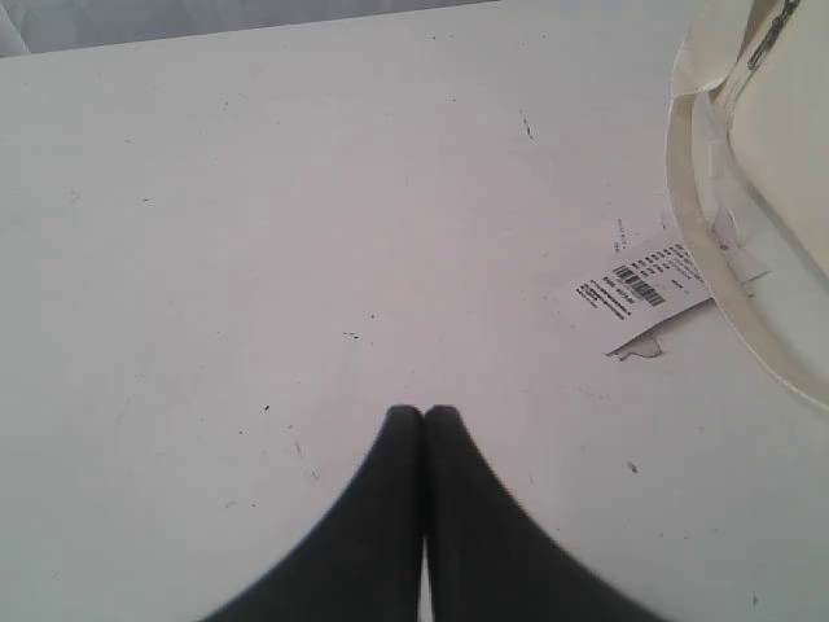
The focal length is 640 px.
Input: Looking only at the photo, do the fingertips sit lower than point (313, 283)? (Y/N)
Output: Y.
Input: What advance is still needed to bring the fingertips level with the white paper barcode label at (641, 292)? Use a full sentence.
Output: Only counting the approach direction, the white paper barcode label at (641, 292) is forward of the fingertip plane by 8.1 in.
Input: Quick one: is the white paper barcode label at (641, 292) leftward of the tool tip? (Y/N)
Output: N
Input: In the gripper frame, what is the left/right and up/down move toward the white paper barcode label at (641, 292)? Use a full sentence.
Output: To center the white paper barcode label at (641, 292) on the tool axis, the gripper moves 4.6 in to the right and 1.9 in down.
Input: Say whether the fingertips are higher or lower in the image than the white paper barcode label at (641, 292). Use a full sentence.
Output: The fingertips are lower in the image.
